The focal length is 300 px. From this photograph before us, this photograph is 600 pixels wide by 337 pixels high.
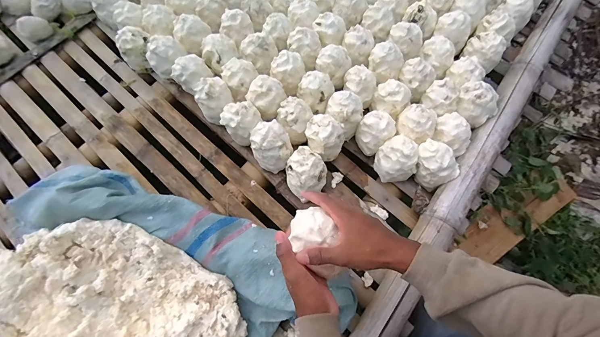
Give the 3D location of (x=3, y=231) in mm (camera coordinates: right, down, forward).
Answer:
(-638, 135, 640)

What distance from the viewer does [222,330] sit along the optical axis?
0.540 metres

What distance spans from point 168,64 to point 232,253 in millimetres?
472

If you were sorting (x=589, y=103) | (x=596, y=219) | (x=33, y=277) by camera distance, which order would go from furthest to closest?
1. (x=589, y=103)
2. (x=596, y=219)
3. (x=33, y=277)

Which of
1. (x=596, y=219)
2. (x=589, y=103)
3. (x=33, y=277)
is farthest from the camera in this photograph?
(x=589, y=103)

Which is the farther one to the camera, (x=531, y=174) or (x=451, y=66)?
(x=531, y=174)

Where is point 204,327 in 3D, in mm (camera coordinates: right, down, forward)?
(-173, 289, 539)

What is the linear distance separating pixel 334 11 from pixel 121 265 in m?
0.784

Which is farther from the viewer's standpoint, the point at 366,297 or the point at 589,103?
the point at 589,103

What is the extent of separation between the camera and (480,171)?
0.620 meters

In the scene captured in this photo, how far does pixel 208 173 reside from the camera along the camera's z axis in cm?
70.0

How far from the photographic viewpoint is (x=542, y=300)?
0.306 meters

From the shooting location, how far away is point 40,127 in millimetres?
733

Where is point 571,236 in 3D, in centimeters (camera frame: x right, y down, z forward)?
(133.9, 33.7, 146.8)

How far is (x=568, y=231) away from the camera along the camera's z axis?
1.472 meters

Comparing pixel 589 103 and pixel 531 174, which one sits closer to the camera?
pixel 531 174

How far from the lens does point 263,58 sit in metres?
0.725

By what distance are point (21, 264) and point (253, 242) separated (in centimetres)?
42.0

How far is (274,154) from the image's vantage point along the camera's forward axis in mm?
633

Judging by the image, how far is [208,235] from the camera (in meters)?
0.594

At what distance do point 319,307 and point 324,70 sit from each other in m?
0.529

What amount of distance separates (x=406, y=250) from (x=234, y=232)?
1.149 ft

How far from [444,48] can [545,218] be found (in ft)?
4.067
